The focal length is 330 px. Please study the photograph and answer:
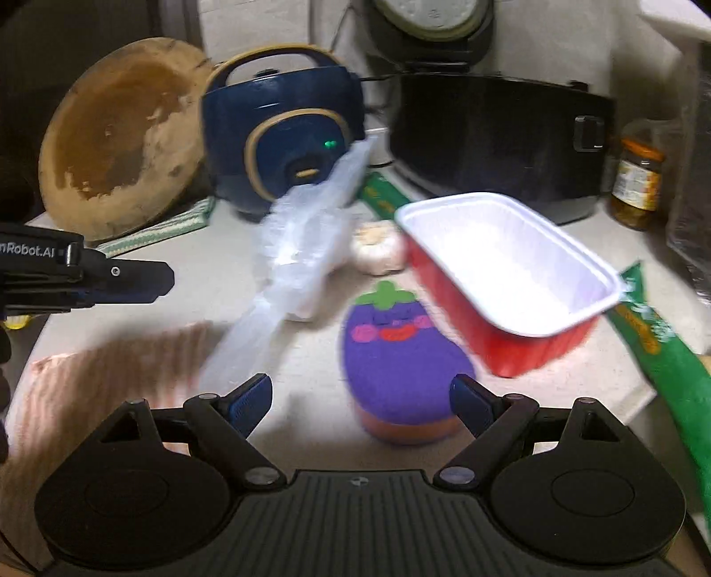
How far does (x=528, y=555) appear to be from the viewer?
0.033 meters

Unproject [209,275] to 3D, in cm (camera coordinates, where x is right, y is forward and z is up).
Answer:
(-15.7, 32.2, 2.5)

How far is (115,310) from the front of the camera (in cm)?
29.2

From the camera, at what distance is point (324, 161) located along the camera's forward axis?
0.332 metres

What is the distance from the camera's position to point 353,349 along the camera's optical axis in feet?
0.558

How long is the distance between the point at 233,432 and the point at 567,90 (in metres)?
0.365

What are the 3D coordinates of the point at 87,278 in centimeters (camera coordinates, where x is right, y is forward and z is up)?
(-12.4, 11.3, 1.0)

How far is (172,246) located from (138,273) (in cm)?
31.4

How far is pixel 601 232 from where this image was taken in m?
0.322

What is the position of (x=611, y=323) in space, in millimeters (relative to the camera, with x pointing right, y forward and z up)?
(205, 209, -19)

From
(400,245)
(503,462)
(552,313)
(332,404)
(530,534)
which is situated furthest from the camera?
(400,245)

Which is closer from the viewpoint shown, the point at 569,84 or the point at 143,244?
the point at 569,84

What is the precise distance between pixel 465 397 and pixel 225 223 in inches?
16.32

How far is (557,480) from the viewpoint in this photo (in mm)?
48

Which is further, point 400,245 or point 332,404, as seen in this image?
point 400,245

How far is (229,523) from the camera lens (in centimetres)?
4.1

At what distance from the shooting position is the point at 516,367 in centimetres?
18.0

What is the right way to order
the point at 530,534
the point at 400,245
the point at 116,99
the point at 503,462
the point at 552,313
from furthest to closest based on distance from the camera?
the point at 116,99 > the point at 400,245 > the point at 552,313 > the point at 503,462 > the point at 530,534

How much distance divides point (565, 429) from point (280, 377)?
175mm

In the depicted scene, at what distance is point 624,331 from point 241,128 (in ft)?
1.311

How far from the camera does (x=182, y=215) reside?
0.443 m

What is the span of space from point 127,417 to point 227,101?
332 millimetres

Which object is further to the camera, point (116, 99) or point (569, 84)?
point (116, 99)
